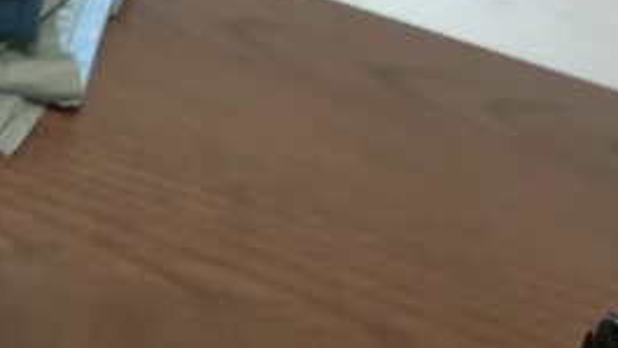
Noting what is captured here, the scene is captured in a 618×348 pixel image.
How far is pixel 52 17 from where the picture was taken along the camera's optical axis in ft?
1.298

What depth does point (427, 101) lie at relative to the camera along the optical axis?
0.544m

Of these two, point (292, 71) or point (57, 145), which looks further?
point (292, 71)

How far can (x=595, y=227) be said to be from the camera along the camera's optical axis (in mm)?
497

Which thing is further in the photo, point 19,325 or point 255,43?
point 255,43

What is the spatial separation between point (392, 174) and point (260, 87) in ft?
0.319

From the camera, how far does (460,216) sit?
1.478 feet

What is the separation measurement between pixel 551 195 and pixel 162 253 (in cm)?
27.8

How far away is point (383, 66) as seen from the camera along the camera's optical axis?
56.1 cm

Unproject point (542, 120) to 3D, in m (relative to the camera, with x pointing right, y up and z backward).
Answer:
(0.173, 0.042, -0.590)

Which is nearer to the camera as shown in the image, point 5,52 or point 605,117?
point 5,52

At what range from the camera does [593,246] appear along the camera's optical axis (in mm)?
479

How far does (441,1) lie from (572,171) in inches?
6.89

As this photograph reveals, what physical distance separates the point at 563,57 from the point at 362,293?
0.384 metres

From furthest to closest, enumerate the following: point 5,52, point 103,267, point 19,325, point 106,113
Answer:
point 106,113 > point 5,52 > point 103,267 > point 19,325

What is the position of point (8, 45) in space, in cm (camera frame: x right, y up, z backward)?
(-15.1, 6.4, -36.2)

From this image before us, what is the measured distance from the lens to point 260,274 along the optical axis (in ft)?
1.152

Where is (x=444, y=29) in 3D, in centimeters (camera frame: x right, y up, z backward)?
(11.1, 12.2, -63.9)

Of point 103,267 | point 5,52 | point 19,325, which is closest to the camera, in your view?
point 19,325

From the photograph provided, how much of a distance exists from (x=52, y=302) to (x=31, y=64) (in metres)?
0.130

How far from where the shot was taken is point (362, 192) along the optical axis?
42.9 cm

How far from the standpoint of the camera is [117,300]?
308mm

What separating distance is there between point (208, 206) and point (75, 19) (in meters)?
0.135
